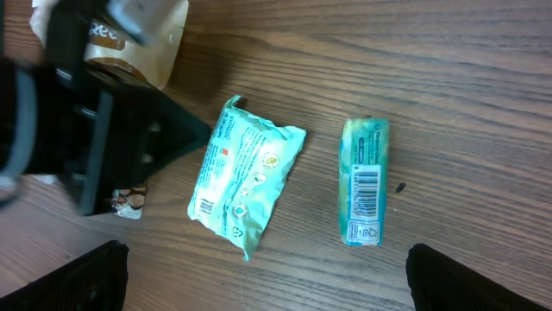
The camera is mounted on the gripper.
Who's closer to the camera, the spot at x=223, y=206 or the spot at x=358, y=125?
spot at x=358, y=125
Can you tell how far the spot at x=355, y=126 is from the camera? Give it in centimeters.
16.0
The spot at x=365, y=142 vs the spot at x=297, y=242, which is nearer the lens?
spot at x=365, y=142
